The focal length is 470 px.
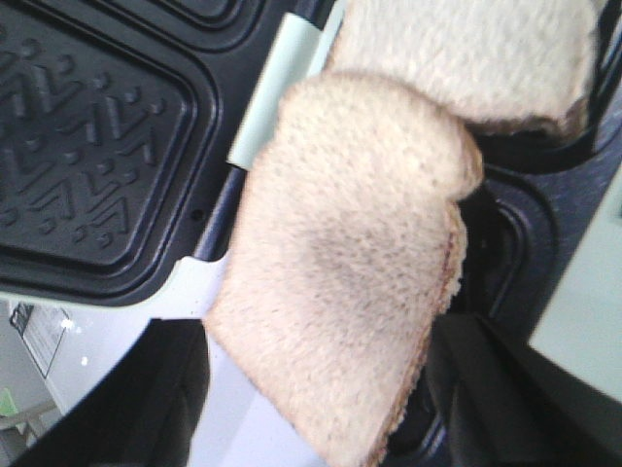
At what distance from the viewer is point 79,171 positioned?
0.200 metres

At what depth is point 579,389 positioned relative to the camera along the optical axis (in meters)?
0.076

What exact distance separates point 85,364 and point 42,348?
92mm

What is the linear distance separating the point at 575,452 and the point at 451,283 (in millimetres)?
81

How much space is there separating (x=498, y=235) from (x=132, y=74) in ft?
0.517

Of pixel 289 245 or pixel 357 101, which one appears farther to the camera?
pixel 289 245

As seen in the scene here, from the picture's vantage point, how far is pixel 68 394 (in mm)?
424

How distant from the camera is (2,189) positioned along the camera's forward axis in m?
0.187

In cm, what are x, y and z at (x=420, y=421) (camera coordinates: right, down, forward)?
(3.4, 6.5, 15.6)

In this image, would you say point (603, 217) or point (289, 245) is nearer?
point (603, 217)

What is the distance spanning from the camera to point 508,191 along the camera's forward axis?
0.492 ft

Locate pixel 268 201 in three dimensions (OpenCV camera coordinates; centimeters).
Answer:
(-1.9, -0.9, 19.1)

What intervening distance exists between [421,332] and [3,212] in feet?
0.544

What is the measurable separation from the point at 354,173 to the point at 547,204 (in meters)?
0.061

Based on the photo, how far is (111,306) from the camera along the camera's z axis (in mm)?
215

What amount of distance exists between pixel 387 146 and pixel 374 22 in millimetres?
53

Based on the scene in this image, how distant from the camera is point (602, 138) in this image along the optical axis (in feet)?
0.444

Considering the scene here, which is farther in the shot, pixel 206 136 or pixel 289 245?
pixel 206 136

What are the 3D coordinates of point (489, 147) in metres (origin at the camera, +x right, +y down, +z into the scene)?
(0.057, -0.025, 0.157)

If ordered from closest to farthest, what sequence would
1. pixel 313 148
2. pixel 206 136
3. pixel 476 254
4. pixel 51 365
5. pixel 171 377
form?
1. pixel 171 377
2. pixel 476 254
3. pixel 313 148
4. pixel 206 136
5. pixel 51 365

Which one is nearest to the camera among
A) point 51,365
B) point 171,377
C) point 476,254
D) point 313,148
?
point 171,377

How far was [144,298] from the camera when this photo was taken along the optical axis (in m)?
0.223

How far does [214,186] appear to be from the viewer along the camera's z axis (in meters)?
0.231
